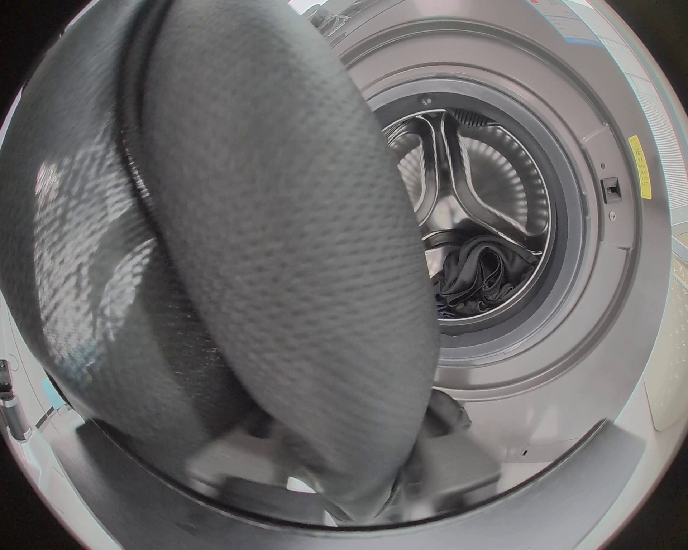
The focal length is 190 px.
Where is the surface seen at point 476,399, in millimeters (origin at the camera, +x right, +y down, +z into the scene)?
(179, 172, 191)

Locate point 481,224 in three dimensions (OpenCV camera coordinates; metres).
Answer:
(0.298, -0.108, 0.345)

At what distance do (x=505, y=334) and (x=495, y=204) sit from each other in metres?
0.305

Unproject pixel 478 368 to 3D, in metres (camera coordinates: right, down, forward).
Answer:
(0.163, 0.117, 0.183)

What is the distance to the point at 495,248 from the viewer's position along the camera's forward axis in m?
0.213

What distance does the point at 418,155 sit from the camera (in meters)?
0.385

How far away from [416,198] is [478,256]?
0.813 ft

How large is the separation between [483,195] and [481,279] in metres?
0.222

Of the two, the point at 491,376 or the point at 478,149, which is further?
the point at 478,149

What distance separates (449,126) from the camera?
0.313 m

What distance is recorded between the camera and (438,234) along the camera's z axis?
0.417 m

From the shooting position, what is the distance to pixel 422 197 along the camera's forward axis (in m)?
0.408

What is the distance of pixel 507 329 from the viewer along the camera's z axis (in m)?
0.162

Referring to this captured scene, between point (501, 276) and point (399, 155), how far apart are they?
14.91 inches

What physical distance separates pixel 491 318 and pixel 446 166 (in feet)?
1.096

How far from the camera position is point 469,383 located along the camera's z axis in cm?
19.6

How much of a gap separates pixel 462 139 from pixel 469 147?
2.4cm

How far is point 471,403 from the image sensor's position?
0.647ft

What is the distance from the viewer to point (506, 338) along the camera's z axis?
0.514ft
